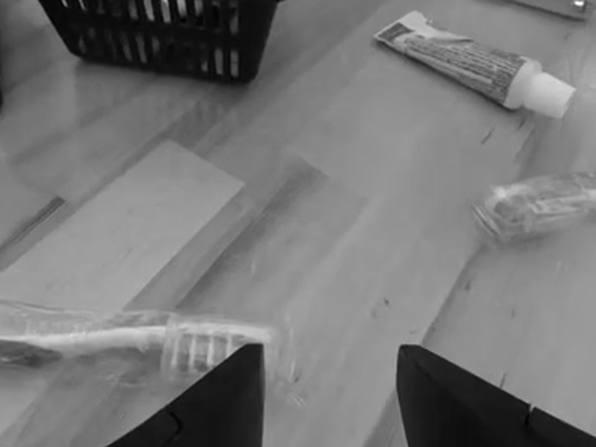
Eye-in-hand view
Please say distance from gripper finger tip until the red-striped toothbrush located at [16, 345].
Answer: The red-striped toothbrush located at [16, 345] sits 10.2 centimetres from the gripper's fingertips.
